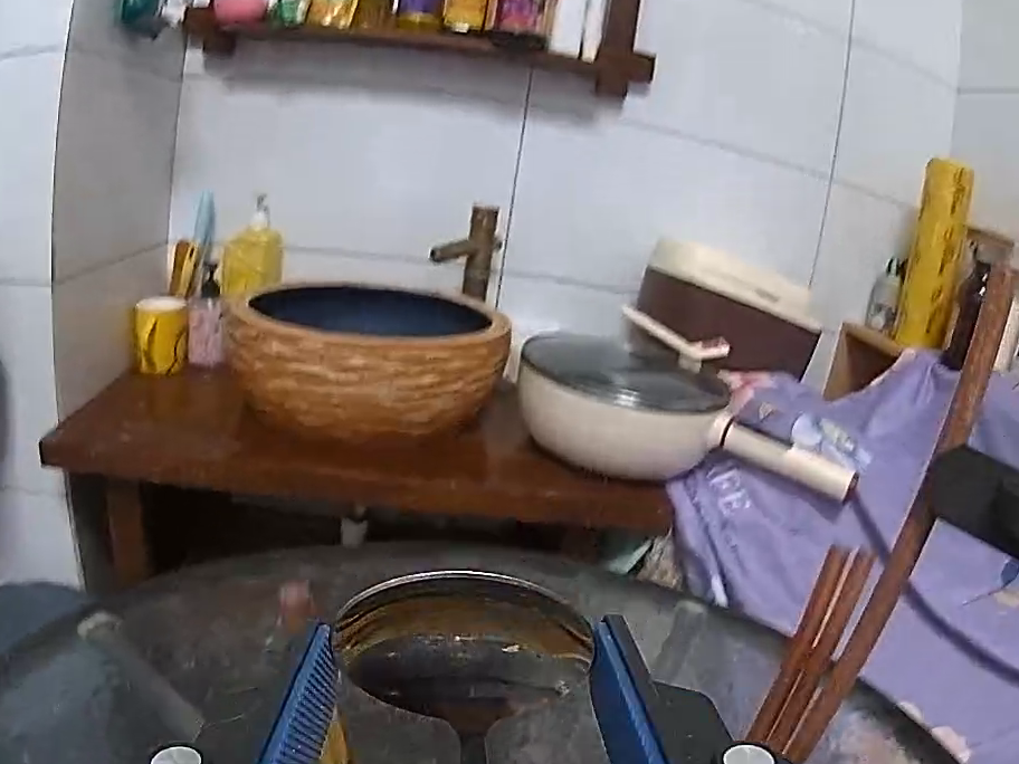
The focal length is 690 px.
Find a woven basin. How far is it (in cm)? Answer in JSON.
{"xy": [340, 362], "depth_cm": 75.6}
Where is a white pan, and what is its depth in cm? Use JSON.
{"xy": [619, 412], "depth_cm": 78.3}
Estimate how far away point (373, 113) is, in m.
1.036
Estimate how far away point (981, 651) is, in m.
0.610
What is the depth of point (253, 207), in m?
1.084
